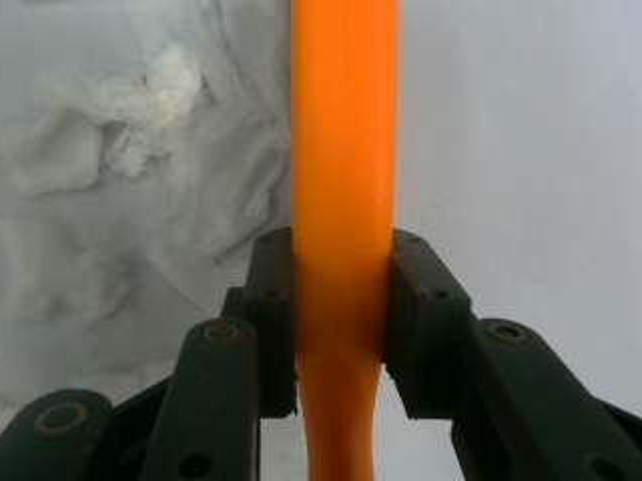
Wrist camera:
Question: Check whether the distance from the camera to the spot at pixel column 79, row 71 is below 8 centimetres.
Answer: nope

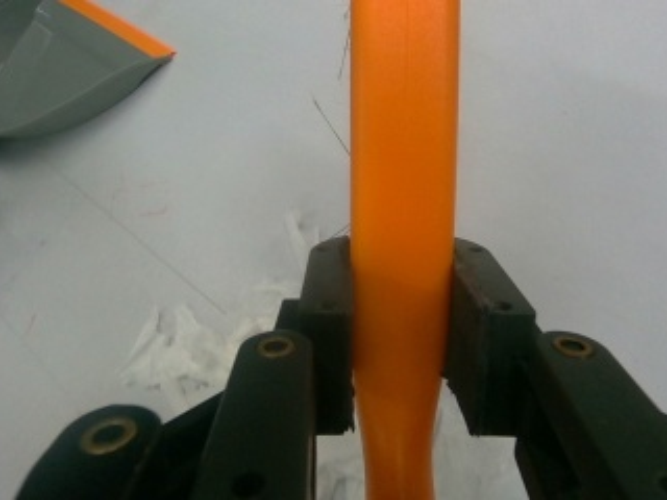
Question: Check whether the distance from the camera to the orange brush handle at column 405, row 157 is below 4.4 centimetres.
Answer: nope

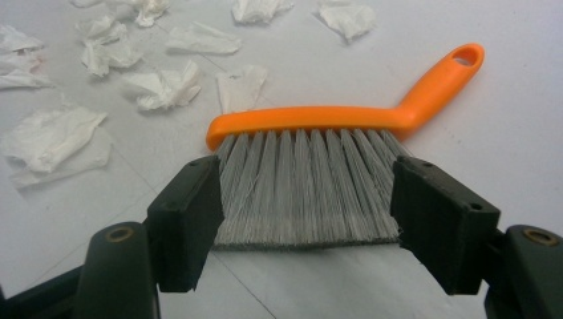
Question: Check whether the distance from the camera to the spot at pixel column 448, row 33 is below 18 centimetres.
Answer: nope

